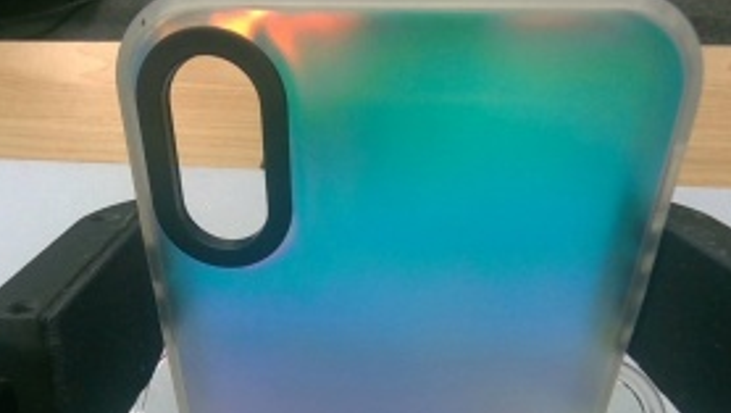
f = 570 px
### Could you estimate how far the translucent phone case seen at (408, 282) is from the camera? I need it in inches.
About 3.2 in

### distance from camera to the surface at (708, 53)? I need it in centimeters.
About 29.1 cm

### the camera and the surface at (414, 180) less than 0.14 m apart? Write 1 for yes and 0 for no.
1

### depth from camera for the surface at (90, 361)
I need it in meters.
About 0.070 m

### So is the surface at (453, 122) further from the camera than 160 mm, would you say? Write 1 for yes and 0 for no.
0

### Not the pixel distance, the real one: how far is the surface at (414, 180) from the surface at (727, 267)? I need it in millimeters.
About 42 mm

